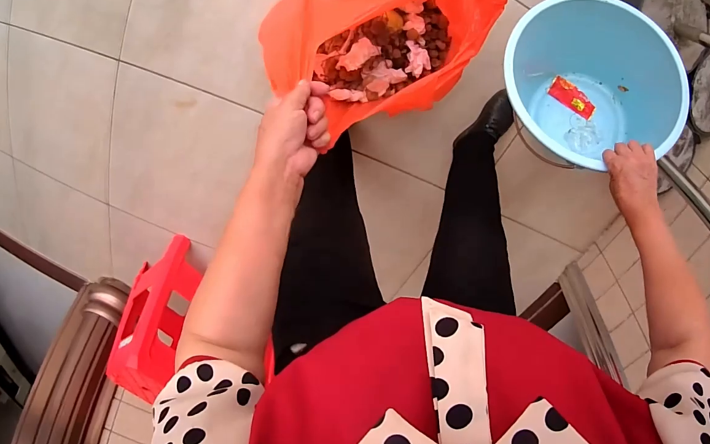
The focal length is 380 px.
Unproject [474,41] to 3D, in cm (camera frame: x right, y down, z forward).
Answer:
(22.2, -34.2, 63.4)

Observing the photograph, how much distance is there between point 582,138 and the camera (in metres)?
0.714

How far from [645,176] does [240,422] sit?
54.2cm

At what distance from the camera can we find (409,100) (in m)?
0.636

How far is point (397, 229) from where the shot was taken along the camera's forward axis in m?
1.187

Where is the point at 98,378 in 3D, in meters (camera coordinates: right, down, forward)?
(-1.112, 0.677, 1.249)

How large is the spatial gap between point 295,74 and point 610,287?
1.368 metres

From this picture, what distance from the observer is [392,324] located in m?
0.327

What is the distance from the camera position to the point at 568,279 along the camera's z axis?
1.407m

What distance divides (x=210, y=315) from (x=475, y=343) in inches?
9.47

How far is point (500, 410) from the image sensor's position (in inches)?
7.98

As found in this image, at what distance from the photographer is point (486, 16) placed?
1.974 feet

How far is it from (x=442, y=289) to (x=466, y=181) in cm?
32.8

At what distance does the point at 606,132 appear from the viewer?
2.278 feet

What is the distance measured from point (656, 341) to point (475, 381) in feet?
1.028

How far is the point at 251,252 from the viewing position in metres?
0.356

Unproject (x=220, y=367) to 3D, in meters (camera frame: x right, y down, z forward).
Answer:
(-0.112, 0.120, 0.282)
